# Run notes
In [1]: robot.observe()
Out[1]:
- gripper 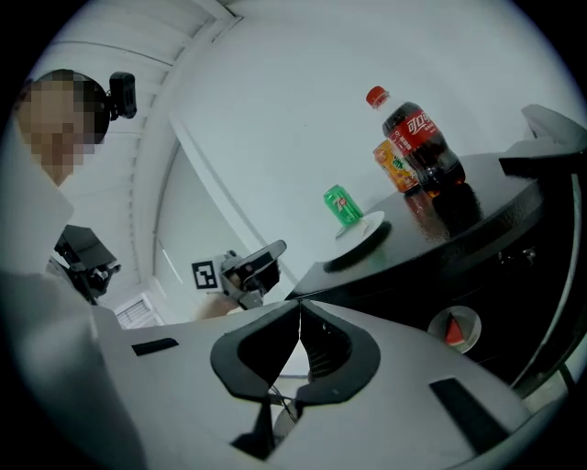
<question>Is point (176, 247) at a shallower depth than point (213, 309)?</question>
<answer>No.</answer>
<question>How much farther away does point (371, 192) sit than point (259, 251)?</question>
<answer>I'd say 7.5 inches.</answer>
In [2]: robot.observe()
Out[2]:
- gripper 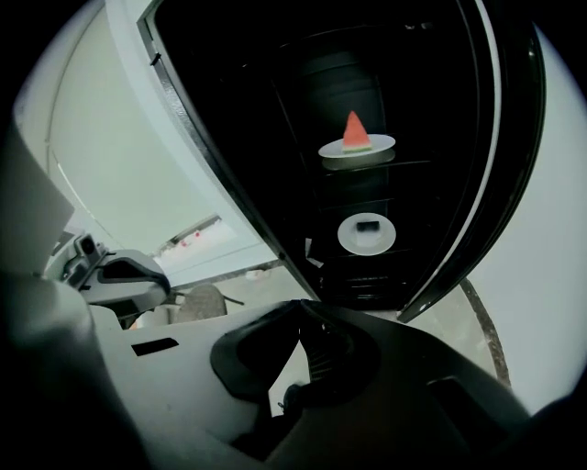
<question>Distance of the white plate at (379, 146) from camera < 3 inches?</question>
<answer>No.</answer>
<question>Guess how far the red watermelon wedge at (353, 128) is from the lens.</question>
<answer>It's 7.5 inches away.</answer>
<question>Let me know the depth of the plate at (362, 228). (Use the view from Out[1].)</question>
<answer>I'd estimate 8.8 inches.</answer>
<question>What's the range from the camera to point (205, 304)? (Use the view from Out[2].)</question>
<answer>Roughly 18.2 inches from the viewpoint.</answer>
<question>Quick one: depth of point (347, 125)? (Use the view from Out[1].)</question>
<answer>The depth is 15.6 inches.</answer>
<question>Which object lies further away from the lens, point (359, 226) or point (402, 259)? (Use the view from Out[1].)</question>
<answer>That's point (359, 226).</answer>
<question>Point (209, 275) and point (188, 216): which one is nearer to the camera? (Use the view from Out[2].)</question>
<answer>Point (188, 216), it seems.</answer>
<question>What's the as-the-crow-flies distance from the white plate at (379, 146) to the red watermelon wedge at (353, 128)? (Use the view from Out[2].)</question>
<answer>Close to 2.1 inches.</answer>
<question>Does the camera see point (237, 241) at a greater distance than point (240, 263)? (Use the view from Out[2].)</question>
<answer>No.</answer>
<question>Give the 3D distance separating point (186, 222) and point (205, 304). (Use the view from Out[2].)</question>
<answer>Roughly 26.4 inches in a straight line.</answer>
